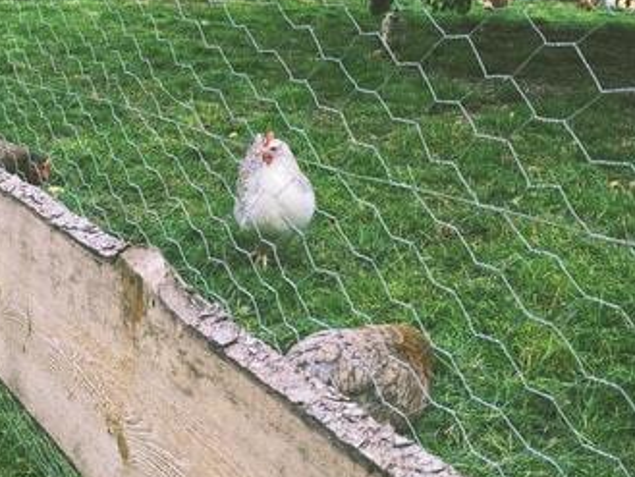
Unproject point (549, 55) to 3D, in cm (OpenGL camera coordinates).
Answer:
(184, 147, -626)

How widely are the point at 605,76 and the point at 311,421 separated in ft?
16.4

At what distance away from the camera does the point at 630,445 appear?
1.99m

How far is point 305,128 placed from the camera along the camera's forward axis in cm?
424

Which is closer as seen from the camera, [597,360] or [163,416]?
[163,416]

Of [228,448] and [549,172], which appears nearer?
[228,448]

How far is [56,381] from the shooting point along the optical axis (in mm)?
1421

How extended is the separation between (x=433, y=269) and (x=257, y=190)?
0.68 m

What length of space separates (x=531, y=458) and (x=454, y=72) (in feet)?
14.5

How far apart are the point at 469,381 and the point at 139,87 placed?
3318mm

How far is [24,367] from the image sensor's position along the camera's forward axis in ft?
5.02

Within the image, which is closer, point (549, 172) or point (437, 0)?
point (549, 172)

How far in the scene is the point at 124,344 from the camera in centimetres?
120

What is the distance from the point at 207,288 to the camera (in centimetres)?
252

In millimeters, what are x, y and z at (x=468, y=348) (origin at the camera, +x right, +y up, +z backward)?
(441, -318, -2371)

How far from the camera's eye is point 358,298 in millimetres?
2614

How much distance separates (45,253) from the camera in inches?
53.3

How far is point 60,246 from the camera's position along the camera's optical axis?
1299mm

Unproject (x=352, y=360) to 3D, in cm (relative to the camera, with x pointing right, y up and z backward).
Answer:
(8, -27, -181)

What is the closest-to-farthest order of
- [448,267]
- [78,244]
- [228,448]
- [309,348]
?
[228,448]
[78,244]
[309,348]
[448,267]

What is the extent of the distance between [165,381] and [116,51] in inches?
176

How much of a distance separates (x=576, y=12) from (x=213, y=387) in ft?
31.8

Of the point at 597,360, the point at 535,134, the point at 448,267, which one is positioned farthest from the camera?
the point at 535,134
